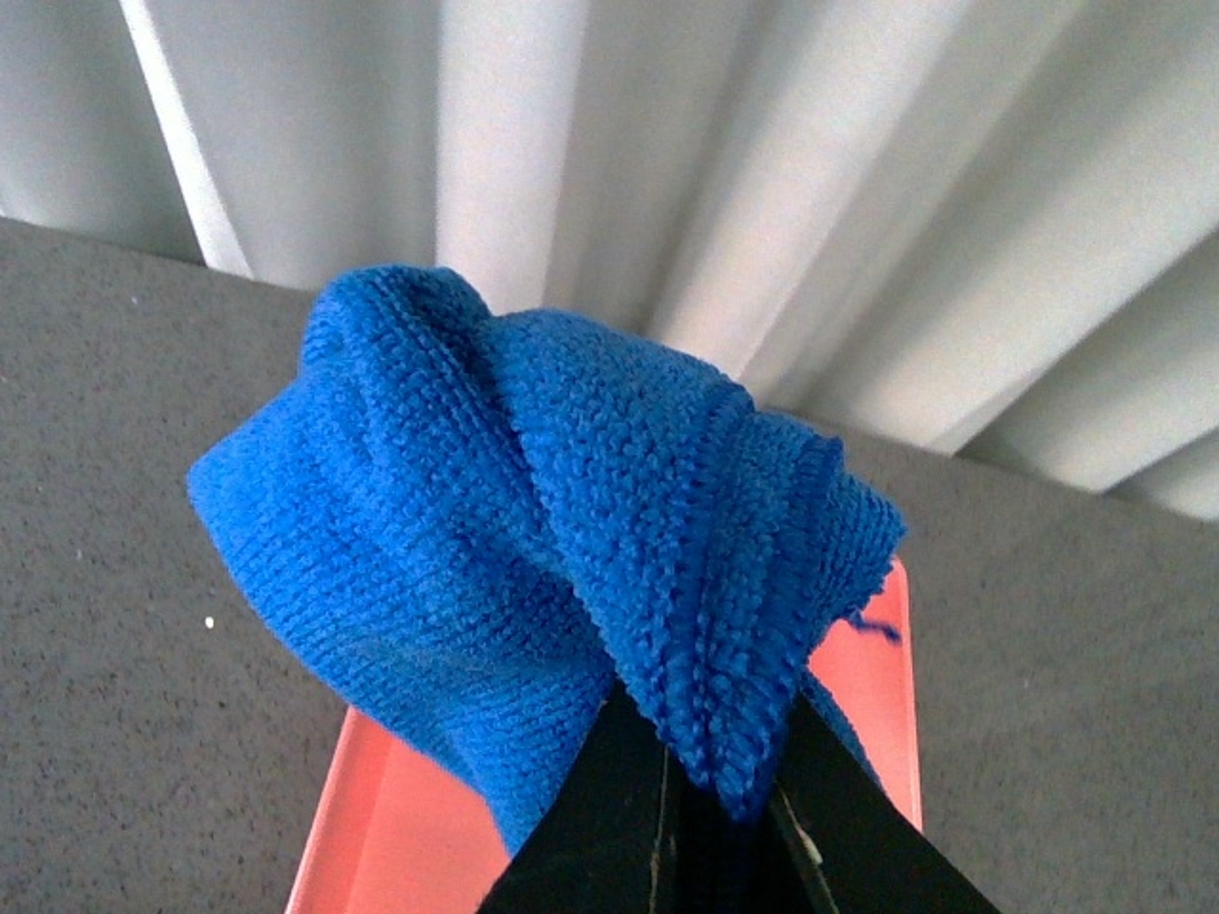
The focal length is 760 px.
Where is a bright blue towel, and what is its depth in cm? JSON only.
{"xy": [536, 536], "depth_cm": 8.7}
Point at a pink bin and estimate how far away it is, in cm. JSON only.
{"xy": [410, 838], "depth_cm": 37.4}
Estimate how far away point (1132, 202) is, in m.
0.36
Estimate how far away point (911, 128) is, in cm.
35.1
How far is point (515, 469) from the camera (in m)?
0.09
